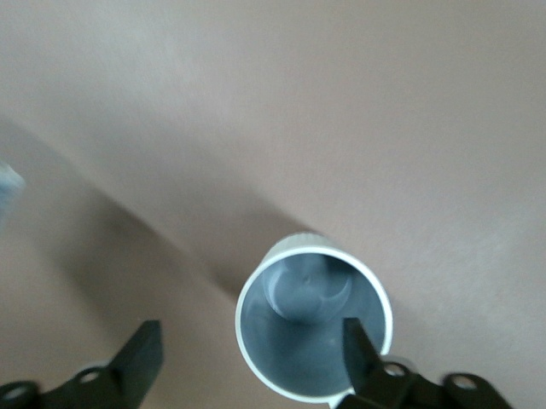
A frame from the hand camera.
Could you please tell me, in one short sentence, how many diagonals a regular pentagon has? A regular pentagon has five diagonals.
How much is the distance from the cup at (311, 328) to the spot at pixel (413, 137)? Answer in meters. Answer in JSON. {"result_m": 0.168}
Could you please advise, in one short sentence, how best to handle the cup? Grip it gently by its wall or rim, and keep it upright in case there is anything inside.
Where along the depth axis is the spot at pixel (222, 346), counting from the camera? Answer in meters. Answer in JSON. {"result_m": 0.273}
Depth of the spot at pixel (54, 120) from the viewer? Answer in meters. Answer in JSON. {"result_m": 0.280}
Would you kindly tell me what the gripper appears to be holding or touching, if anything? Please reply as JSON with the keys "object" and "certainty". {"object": "a cup, with one finger overlapping its rim in view", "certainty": "unclear whether it is actually touching or gripping it"}
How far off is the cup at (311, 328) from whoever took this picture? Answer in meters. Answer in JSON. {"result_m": 0.249}
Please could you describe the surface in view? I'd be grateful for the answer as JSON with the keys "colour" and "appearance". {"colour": "greyish beige", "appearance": "plain and smooth, with soft shadows across it"}
